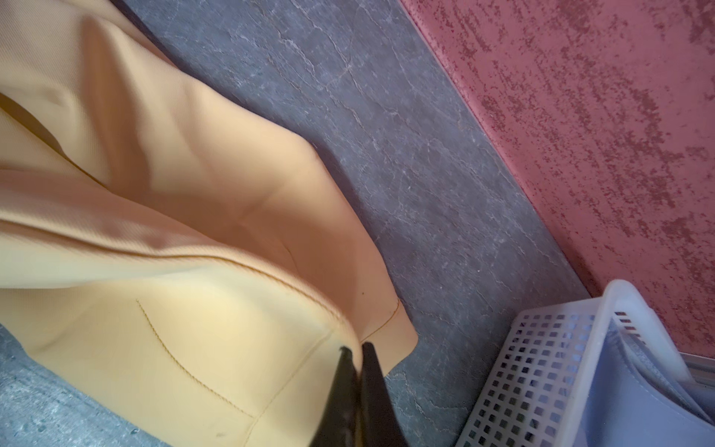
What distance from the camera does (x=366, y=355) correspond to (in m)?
0.08

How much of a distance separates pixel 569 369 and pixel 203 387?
11.15 inches

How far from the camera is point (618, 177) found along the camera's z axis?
0.30 m

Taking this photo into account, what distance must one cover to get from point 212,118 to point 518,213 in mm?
382

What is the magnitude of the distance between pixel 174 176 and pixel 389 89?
0.767ft

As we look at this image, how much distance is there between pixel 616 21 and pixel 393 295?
31.0cm

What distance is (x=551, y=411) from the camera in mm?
201

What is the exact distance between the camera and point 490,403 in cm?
25.2

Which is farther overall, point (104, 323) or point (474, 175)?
point (474, 175)

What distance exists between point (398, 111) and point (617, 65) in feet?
0.69

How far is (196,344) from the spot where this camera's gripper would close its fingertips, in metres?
0.11

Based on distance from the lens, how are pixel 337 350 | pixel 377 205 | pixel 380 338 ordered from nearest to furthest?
pixel 337 350 < pixel 380 338 < pixel 377 205

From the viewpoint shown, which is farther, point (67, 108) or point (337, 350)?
point (67, 108)

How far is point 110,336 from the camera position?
14.7 cm

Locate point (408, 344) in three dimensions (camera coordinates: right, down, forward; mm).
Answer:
(55, 117, 247)

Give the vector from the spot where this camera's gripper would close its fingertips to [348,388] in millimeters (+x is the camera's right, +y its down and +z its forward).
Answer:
(0, -5, -24)

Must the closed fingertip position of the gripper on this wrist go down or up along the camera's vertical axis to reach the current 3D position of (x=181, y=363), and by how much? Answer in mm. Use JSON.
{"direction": "down", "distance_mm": 33}

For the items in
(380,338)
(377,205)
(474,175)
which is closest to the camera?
(380,338)

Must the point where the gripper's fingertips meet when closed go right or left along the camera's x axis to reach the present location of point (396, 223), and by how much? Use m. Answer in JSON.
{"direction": "right", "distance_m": 0.048}

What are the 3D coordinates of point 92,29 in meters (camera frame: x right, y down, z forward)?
(-0.162, -0.109, 0.156)

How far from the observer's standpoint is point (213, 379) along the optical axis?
0.16m

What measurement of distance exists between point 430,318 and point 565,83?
0.28 m

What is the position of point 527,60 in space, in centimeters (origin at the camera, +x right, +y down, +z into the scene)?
(20.0, -16.8, 28.8)

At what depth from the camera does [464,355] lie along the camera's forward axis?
28.2 centimetres

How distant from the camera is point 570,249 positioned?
15.78 inches

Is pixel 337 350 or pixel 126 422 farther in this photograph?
pixel 126 422

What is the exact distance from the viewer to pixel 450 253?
0.29 meters
